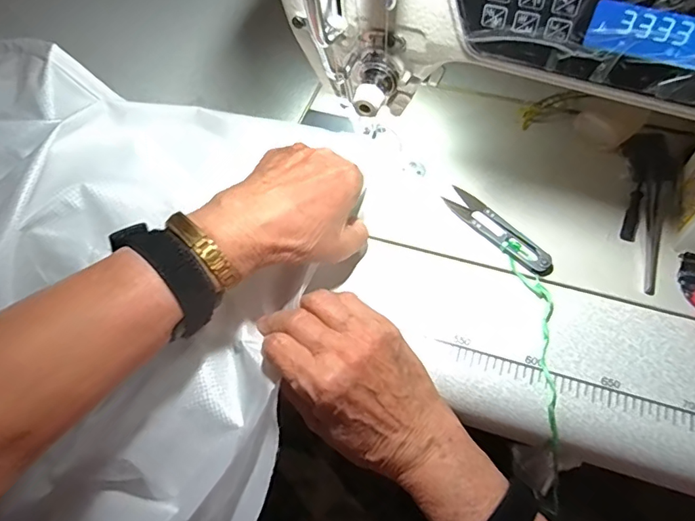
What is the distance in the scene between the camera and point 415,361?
32.1cm

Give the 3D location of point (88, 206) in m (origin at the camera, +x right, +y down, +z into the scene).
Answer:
(-0.177, -0.037, 0.360)

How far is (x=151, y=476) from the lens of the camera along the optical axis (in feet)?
1.066

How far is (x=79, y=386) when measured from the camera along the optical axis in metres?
0.252

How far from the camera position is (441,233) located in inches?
15.02

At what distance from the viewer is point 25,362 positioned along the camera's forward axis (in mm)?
239

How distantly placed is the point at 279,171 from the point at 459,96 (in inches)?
8.29

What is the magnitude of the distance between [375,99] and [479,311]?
6.33 inches

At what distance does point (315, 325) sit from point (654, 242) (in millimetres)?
257

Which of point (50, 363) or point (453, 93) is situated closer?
point (50, 363)

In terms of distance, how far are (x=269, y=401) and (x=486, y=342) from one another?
147mm

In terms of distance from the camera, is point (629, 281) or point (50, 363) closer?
point (50, 363)

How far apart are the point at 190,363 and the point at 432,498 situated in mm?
174

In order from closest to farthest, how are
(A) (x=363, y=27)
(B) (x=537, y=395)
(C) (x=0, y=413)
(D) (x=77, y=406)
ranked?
(C) (x=0, y=413), (D) (x=77, y=406), (A) (x=363, y=27), (B) (x=537, y=395)

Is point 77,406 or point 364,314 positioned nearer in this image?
point 77,406

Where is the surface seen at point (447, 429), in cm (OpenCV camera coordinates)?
(6.2, 10.4, 30.3)

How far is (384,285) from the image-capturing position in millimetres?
365

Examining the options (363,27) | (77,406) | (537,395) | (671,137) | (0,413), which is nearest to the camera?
(0,413)

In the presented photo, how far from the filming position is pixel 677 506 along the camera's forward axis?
2.326ft

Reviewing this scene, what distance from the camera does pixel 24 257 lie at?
35.4cm

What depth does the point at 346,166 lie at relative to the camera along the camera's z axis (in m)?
0.335

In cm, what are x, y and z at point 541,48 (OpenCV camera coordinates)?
(9.8, -10.7, 24.5)

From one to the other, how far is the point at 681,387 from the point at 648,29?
22.0 centimetres
